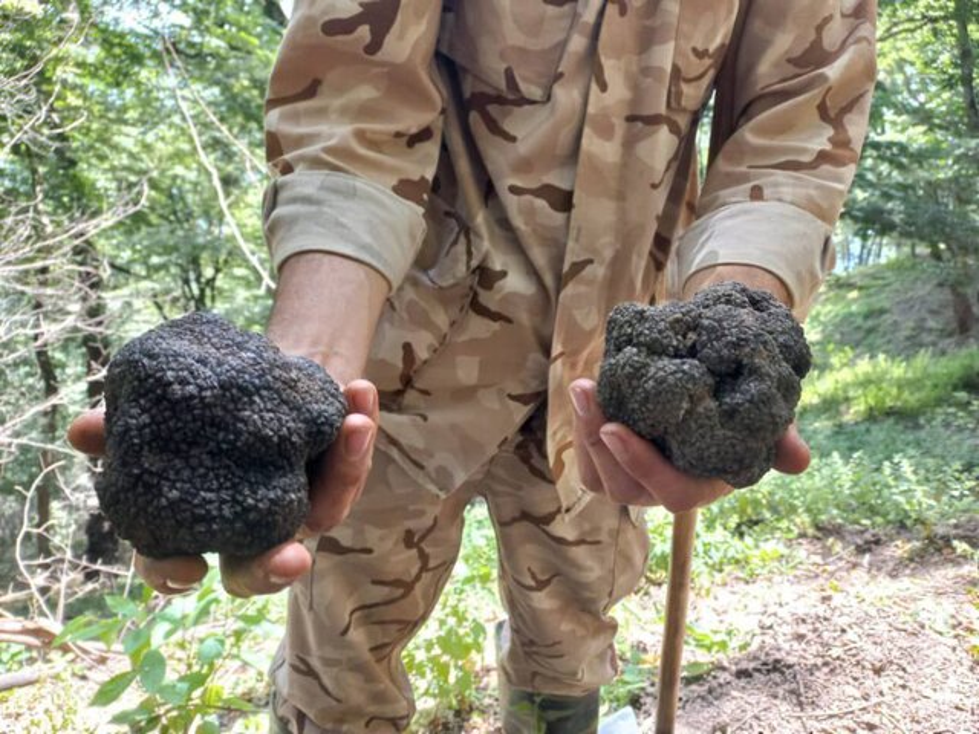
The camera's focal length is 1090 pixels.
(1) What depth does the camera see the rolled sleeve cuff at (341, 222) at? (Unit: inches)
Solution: 30
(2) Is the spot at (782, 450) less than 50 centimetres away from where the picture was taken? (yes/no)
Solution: no
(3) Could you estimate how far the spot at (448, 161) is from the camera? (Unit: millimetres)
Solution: 877
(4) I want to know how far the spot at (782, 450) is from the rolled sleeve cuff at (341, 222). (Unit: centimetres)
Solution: 34
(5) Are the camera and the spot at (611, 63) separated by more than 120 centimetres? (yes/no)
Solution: no
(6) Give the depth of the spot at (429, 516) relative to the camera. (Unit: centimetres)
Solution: 89
